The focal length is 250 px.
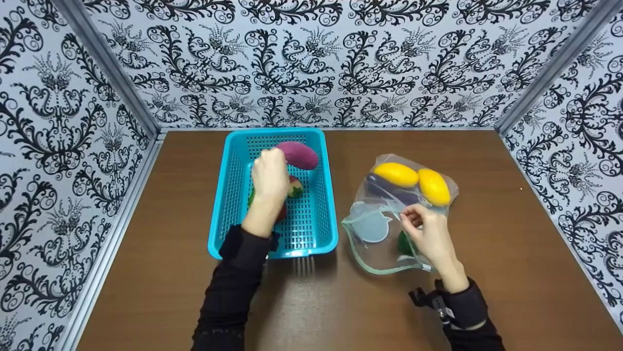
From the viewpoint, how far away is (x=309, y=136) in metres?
0.71

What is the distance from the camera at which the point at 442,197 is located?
2.146ft

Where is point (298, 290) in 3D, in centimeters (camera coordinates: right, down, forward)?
(-2.6, 25.8, 56.3)

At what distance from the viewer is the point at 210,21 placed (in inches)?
22.99

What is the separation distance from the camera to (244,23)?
58.6 cm

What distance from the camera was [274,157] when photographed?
1.347 feet

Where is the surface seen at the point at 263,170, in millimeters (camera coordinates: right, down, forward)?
(-74, -4, 406)

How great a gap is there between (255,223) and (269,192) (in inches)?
2.03

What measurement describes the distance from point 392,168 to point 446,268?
0.33 meters

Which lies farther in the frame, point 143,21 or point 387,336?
point 143,21

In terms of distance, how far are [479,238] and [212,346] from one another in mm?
646

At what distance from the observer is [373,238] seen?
0.62 metres

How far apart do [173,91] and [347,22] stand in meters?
0.53

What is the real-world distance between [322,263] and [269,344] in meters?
0.19

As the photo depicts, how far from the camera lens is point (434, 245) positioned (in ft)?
1.36

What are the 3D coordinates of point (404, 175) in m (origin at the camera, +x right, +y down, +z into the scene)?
(0.257, 0.007, 0.688)

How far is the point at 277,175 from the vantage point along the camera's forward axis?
15.97 inches

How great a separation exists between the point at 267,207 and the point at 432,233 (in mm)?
275

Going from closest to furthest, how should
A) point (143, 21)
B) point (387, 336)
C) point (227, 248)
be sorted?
point (227, 248) → point (387, 336) → point (143, 21)

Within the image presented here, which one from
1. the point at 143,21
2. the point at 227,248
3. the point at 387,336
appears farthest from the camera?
the point at 143,21

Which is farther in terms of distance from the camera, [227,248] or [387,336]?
[387,336]

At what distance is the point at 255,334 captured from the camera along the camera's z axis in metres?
0.51
